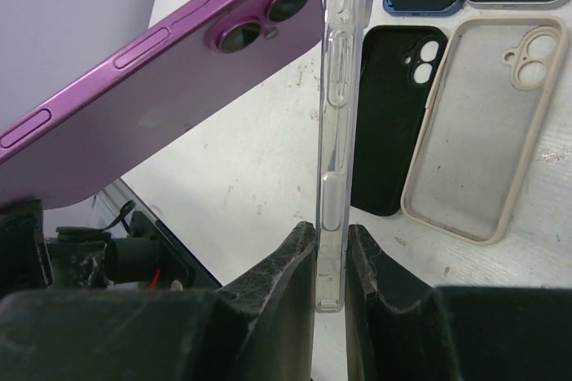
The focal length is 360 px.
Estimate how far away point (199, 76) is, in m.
0.121
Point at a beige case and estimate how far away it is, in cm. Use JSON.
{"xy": [499, 71], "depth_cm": 23.9}
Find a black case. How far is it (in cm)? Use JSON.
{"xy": [391, 110], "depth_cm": 28.8}
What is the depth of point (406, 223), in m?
0.277
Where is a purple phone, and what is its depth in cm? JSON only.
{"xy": [58, 159], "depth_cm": 12.8}
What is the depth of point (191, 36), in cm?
10.2
